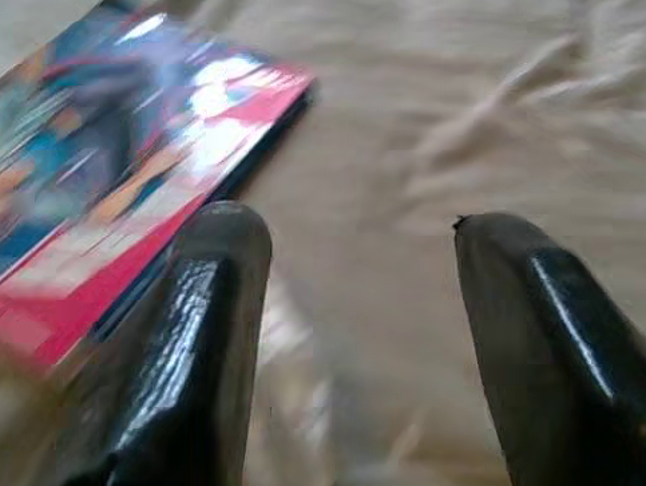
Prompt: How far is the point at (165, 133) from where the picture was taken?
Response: Approximately 29.4cm

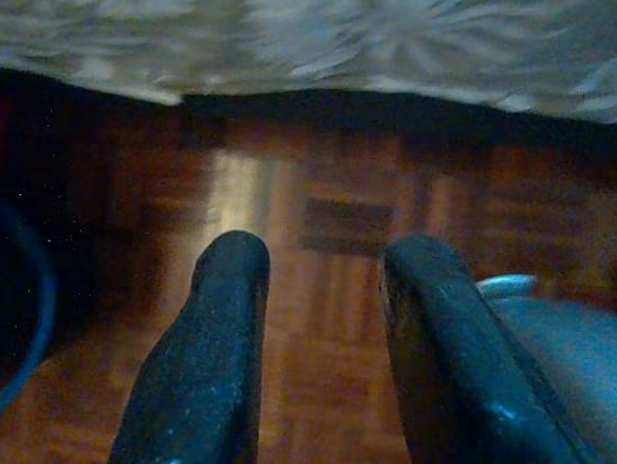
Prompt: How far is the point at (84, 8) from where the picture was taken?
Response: Approximately 31.5cm

